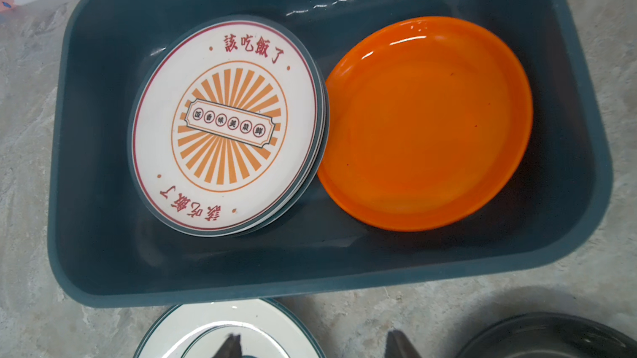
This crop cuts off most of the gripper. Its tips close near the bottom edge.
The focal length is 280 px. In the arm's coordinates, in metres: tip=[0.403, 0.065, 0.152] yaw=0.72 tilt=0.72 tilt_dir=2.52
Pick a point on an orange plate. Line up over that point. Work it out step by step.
Orange plate: pixel (430, 97)
Where the gripper would land: (347, 300)
Offset right in the picture ≈ 0.068 m
Offset up in the picture ≈ 0.145 m
Picture right, in the arm's axes = (cos(yaw), sin(yaw)) = (cos(0.72), sin(0.72)) = (0.752, 0.659)
Picture up, in the arm's axes = (-sin(yaw), cos(yaw)) = (-0.659, 0.752)
Move = offset right * picture right + offset up * picture up = 0.068 * (0.752, 0.659) + 0.145 * (-0.659, 0.752) = (-0.044, 0.154) m
Target = tip + move = (0.403, 0.065) + (-0.044, 0.154) = (0.359, 0.219) m
Length of the move = sqrt((-0.044)^2 + 0.154^2) = 0.160 m
Already lined up (within 0.02 m)? 0.160 >= 0.02, so no
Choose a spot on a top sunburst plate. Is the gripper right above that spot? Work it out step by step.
Top sunburst plate: pixel (230, 114)
Where the gripper would land: (347, 300)
Offset right in the picture ≈ -0.097 m
Offset up in the picture ≈ 0.146 m
Picture right, in the arm's axes = (cos(yaw), sin(yaw)) = (cos(0.72), sin(0.72)) = (0.752, 0.659)
Picture up, in the arm's axes = (-sin(yaw), cos(yaw)) = (-0.659, 0.752)
Move = offset right * picture right + offset up * picture up = -0.097 * (0.752, 0.659) + 0.146 * (-0.659, 0.752) = (-0.169, 0.046) m
Target = tip + move = (0.403, 0.065) + (-0.169, 0.046) = (0.234, 0.111) m
Length of the move = sqrt((-0.169)^2 + 0.046^2) = 0.175 m
Lined up (within 0.02 m)? 0.175 >= 0.02, so no
